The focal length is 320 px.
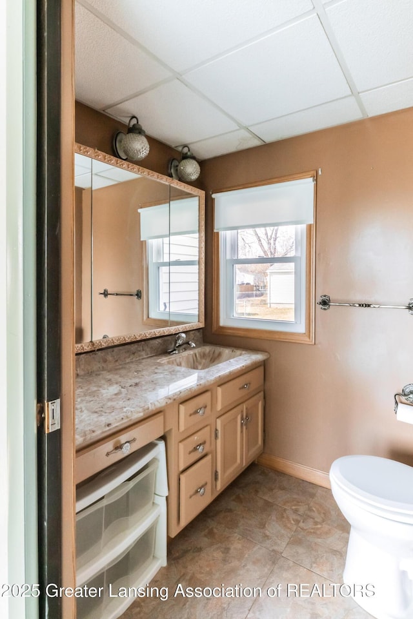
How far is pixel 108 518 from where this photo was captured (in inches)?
48.0

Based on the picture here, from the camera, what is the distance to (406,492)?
134 centimetres

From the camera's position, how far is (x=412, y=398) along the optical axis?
1.78m

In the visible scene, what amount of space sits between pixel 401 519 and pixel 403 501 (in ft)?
0.34

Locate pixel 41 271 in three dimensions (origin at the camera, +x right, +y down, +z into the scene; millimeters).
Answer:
(-378, -88, 733)

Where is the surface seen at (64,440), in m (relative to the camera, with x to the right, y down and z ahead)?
(-0.35, 0.32, 0.78)

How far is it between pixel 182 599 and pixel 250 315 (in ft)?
5.40

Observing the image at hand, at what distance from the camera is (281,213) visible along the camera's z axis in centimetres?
217

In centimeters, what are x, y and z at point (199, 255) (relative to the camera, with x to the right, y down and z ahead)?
(-5, -42, 249)

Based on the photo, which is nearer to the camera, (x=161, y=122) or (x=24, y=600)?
(x=24, y=600)

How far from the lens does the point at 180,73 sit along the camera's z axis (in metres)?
1.47

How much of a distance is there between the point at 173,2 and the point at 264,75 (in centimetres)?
54

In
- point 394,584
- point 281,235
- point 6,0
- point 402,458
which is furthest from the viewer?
point 281,235

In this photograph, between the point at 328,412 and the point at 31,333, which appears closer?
the point at 31,333

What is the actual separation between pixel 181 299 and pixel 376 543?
1.70m

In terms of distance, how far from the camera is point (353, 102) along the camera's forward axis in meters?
1.71

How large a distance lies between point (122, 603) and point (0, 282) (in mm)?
1346

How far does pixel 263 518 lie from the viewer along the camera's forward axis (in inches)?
72.2

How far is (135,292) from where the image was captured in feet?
6.50

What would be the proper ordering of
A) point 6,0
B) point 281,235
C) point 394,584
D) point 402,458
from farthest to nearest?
point 281,235 > point 402,458 > point 394,584 > point 6,0

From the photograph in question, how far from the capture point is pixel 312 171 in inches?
81.0

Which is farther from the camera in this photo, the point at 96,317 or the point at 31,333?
the point at 96,317

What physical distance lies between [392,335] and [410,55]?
134 centimetres
